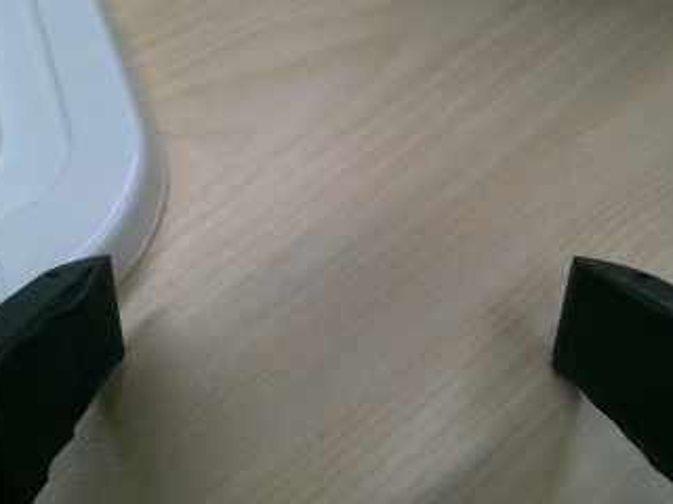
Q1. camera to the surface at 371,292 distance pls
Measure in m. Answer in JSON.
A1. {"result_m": 0.106}

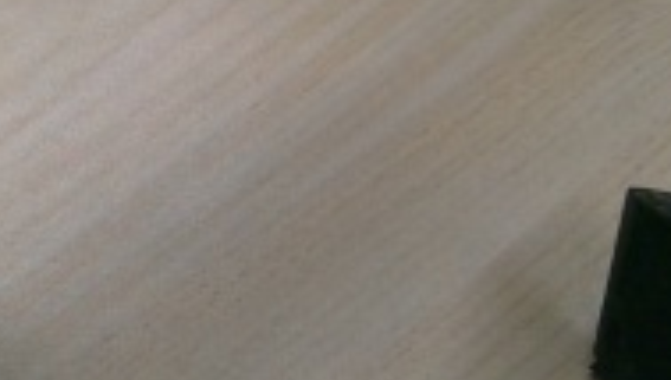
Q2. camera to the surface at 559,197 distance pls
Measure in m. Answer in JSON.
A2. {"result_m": 0.118}

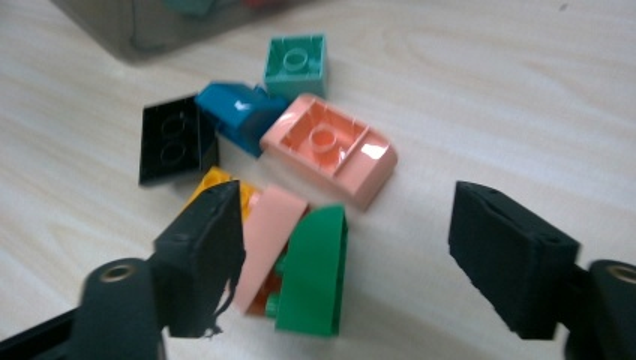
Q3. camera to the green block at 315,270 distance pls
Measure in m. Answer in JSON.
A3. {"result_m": 0.118}

